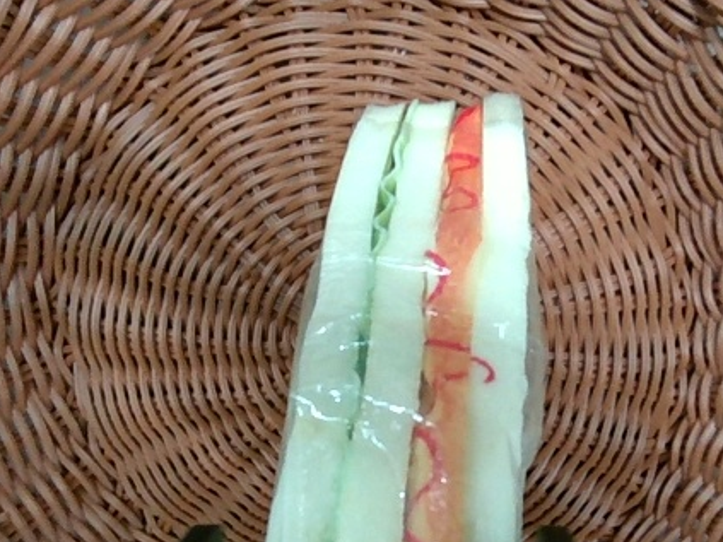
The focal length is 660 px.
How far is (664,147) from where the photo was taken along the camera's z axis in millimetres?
200

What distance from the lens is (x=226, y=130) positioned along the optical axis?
8.81 inches

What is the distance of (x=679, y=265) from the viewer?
0.672 feet

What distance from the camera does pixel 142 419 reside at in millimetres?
239

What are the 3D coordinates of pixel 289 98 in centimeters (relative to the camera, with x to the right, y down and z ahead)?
(-2.2, -5.4, 22.1)

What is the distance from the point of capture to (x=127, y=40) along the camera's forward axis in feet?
0.706

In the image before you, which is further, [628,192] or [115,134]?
[115,134]

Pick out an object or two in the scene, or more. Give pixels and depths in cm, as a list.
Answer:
- round reddish-brown wicker basket (89, 257): 23.7 cm
- wrapped triangular white-bread sandwich (411, 412): 13.1 cm

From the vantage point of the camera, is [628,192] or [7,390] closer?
[628,192]

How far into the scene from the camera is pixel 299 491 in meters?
0.126

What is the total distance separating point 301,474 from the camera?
0.127 m

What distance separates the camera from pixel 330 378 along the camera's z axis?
0.138 meters

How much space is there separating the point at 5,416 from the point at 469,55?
0.632 feet

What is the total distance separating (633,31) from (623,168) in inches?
1.64

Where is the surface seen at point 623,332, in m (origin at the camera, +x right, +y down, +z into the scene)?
(0.085, 0.020, 0.206)

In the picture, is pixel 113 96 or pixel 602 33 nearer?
pixel 602 33

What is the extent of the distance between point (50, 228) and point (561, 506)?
199 mm
